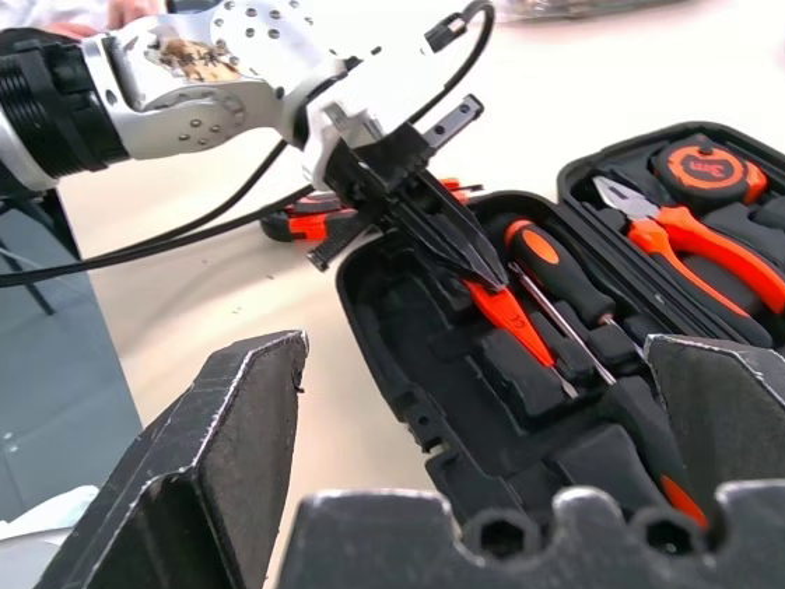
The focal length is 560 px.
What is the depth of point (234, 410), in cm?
6.8
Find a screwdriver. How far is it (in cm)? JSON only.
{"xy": [539, 252], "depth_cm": 30.8}
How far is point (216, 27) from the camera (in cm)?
27.4
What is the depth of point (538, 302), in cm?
29.3
